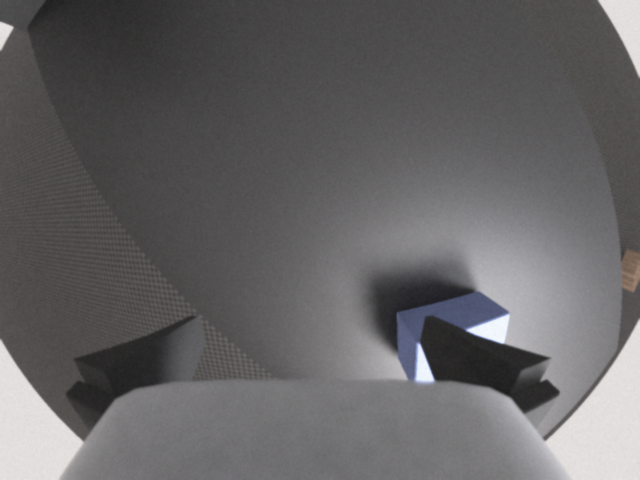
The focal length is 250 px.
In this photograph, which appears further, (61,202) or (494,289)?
(61,202)

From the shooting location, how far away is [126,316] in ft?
3.562

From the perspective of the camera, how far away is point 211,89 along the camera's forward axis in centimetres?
19.0

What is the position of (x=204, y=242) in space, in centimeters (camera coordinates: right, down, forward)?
(-10.8, 0.2, 21.9)

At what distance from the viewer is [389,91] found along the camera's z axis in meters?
0.196

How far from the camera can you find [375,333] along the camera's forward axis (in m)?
0.243

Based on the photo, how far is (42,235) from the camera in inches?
38.09

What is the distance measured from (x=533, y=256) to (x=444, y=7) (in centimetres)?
31.6

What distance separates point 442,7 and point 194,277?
40.1 centimetres

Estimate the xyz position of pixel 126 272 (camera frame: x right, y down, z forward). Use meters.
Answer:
(-1.009, 0.169, 1.034)

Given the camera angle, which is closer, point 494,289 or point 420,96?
point 420,96

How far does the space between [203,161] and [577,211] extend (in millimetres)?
478

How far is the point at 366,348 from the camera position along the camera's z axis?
0.247 metres

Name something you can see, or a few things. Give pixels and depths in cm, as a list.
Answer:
- block (456, 312): 21.0 cm

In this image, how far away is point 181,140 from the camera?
7.83 inches

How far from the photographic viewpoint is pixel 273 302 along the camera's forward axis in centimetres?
23.3

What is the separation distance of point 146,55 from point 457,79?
13.07 inches

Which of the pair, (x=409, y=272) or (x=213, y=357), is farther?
(x=213, y=357)
